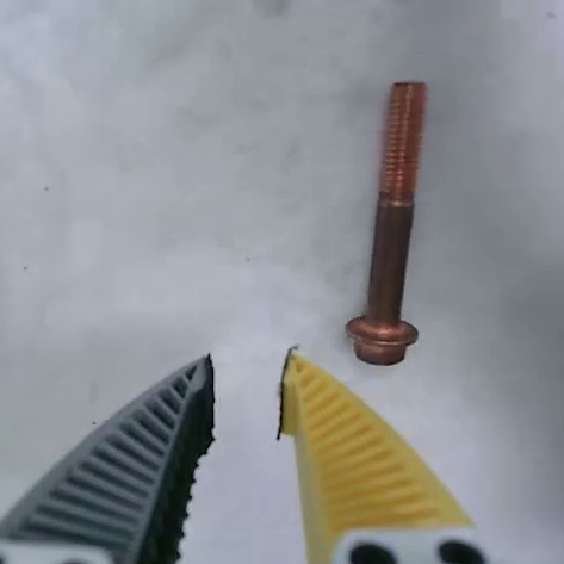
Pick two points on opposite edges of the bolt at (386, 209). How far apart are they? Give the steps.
Physical span ≈ 8.2 cm
Edges: (380, 364), (391, 88)
Span in pixels = √((391 - 380)² + (364 - 88)²) = 276 px
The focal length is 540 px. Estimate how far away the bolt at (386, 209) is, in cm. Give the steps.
Depth = focal length × physical span / span in pixels = 540 × 8.2 / 276 = 16.0 cm
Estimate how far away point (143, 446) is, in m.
0.100
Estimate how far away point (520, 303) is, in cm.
17.1
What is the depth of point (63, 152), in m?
0.169
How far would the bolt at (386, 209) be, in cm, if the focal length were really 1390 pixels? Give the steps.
Depth = focal length × physical span / span in pixels = 1390 × 8.2 / 276 = 41.3 cm
